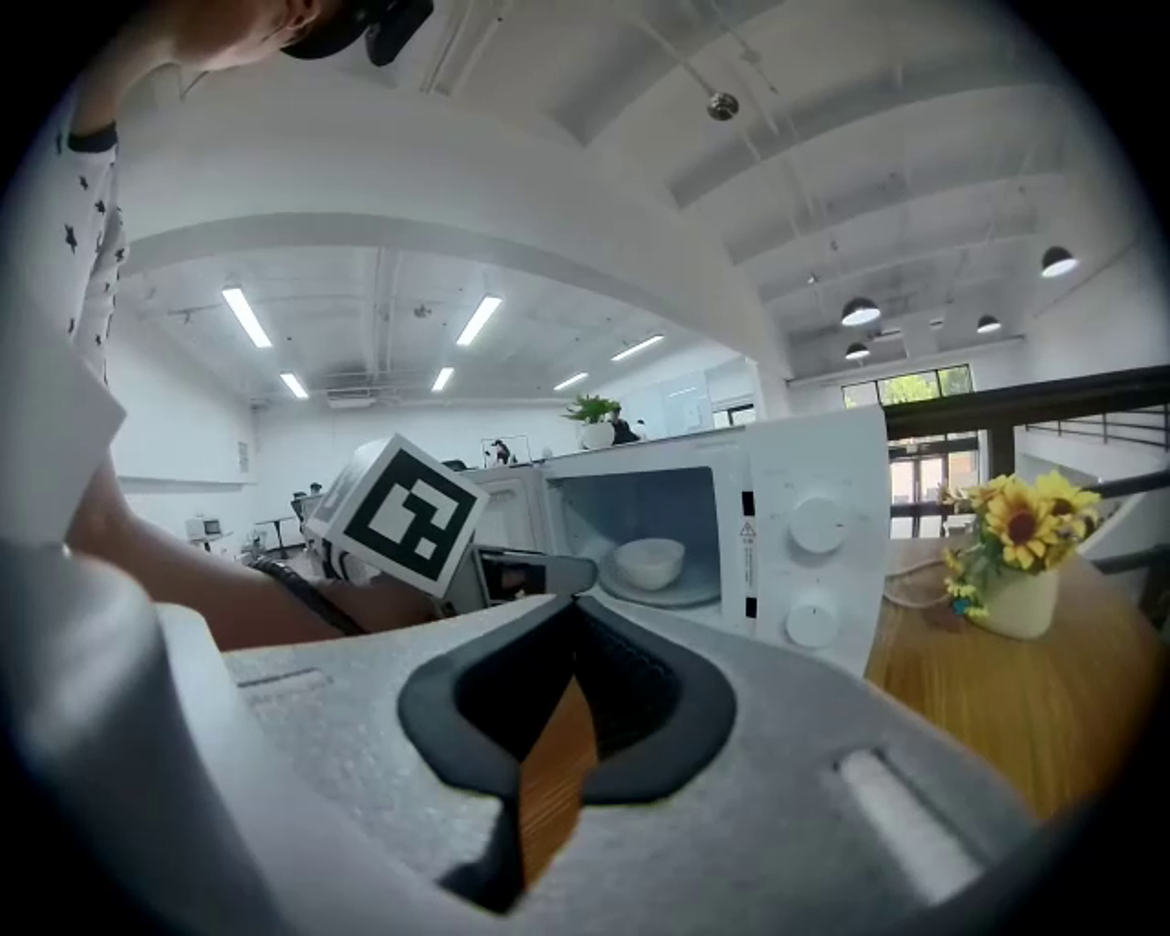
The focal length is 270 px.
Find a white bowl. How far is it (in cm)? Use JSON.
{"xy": [649, 562], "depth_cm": 37.7}
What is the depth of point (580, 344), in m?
4.985
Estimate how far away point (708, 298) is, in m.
2.520
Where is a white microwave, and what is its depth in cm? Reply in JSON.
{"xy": [814, 532], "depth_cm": 14.6}
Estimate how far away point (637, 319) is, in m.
4.298
